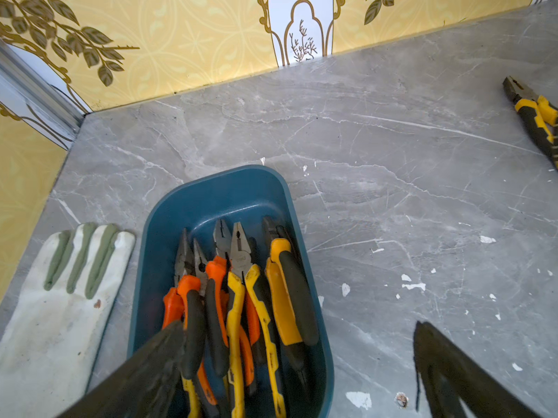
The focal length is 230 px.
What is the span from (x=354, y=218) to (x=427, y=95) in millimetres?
240

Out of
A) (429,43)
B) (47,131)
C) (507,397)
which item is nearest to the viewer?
(507,397)

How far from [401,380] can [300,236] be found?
151 millimetres

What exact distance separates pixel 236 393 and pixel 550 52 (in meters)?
0.633

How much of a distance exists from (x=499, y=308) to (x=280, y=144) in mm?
324

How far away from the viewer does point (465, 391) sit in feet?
0.211

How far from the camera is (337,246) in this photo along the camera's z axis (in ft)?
0.907

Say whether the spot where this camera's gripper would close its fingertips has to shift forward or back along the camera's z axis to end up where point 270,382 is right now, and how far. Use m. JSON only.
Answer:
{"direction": "forward", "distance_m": 0.130}

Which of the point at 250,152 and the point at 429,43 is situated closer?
the point at 250,152

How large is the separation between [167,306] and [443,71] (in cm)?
51.2

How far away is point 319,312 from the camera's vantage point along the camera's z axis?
0.189m

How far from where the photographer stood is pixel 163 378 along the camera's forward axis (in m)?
0.091

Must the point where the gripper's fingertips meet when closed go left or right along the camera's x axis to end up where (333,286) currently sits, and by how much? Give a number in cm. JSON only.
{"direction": "right", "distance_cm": 5.4}

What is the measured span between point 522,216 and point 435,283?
13.0 cm

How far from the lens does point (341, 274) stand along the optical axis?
261mm

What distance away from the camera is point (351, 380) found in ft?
0.710

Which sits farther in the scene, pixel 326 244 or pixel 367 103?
pixel 367 103

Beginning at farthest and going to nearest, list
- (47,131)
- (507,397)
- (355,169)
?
(47,131), (355,169), (507,397)

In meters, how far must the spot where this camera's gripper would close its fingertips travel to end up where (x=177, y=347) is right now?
0.049

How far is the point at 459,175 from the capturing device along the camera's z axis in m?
0.281

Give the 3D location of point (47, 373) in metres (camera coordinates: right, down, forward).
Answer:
(-0.246, 0.165, 0.275)

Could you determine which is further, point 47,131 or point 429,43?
point 47,131

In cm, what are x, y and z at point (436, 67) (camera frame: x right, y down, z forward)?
(27.3, -23.1, 37.8)

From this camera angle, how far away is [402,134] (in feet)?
1.080

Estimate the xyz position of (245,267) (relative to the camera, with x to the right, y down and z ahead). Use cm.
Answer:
(-3.4, 5.7, 25.1)

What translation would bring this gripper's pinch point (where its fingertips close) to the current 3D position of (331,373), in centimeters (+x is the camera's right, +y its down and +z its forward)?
(3.1, 6.3, 7.2)

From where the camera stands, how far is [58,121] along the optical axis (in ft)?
1.707
